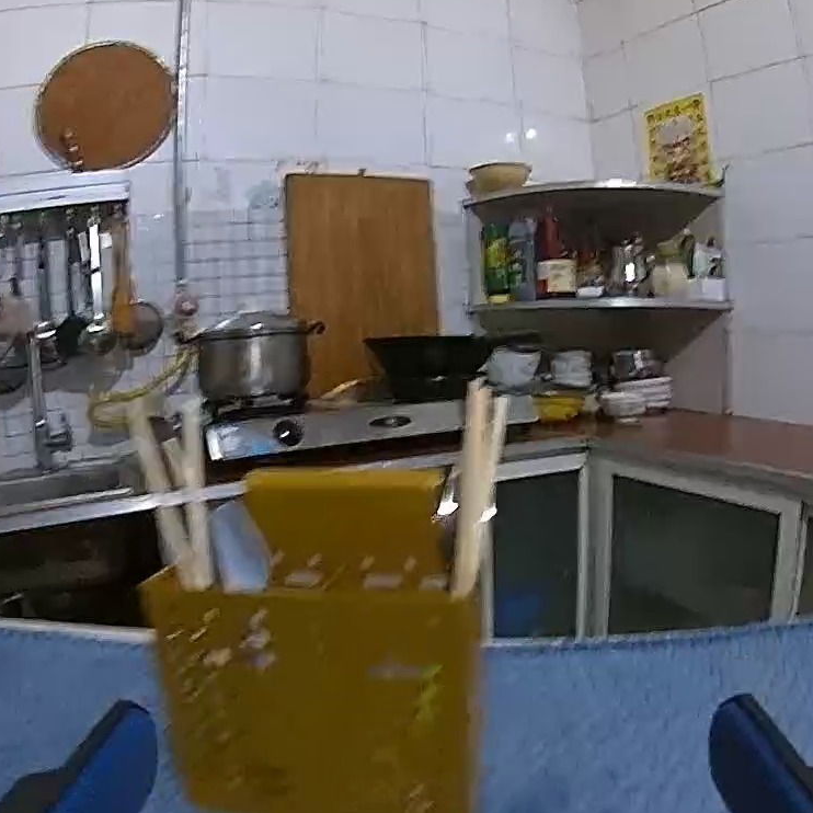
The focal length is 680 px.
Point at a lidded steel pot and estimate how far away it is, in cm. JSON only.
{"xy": [253, 355], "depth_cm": 128.0}
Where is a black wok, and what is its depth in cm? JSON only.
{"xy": [428, 355], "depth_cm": 147.2}
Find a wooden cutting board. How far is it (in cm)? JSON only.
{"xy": [359, 278], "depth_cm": 172.7}
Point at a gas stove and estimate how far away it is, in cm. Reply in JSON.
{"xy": [363, 426], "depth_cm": 129.3}
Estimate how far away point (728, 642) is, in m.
0.477
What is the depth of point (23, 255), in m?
1.308
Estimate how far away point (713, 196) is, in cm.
160.5
